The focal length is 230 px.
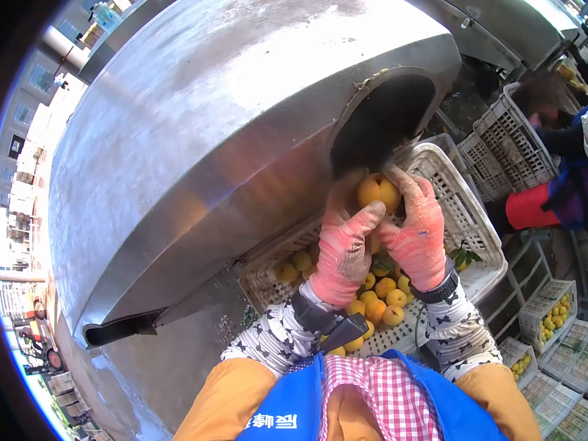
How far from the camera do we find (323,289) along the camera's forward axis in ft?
0.829

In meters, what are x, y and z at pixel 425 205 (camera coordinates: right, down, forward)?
(0.145, -0.017, 0.220)

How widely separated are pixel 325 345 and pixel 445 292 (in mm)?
175

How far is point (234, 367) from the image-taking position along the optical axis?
23.9cm

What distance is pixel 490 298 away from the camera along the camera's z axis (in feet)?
3.164

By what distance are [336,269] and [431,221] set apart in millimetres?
120

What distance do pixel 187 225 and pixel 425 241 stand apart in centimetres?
25.5

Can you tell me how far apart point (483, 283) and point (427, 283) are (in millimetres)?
293

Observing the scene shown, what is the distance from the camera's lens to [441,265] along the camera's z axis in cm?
23.2

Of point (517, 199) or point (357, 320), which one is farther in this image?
point (517, 199)

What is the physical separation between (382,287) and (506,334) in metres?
1.505

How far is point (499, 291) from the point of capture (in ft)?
3.167

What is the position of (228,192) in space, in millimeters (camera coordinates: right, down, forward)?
(-62, -26, 205)

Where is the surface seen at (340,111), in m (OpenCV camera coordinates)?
(0.039, -0.100, 0.186)

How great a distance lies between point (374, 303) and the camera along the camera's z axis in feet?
1.861

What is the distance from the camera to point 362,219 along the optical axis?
23.9 centimetres

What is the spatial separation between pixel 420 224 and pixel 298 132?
0.528 ft

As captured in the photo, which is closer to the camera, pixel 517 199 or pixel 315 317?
pixel 315 317

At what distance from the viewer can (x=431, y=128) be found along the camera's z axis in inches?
54.42

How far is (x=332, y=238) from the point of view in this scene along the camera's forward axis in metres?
0.249
